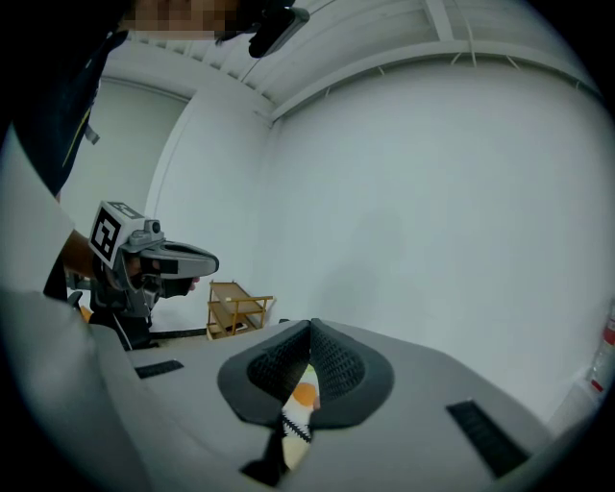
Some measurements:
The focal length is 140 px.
camera depth of the point at (269, 117) = 5 ft
nearest pick (the point at (285, 288), the point at (210, 287)) = The point at (285, 288)
the point at (253, 233) z distance from camera = 6 ft
far object the point at (213, 125) vs the point at (419, 190) = The point at (213, 125)
the point at (253, 233) / the point at (269, 117) distance = 5 ft
the point at (419, 190) / the point at (213, 125) distance = 7 ft
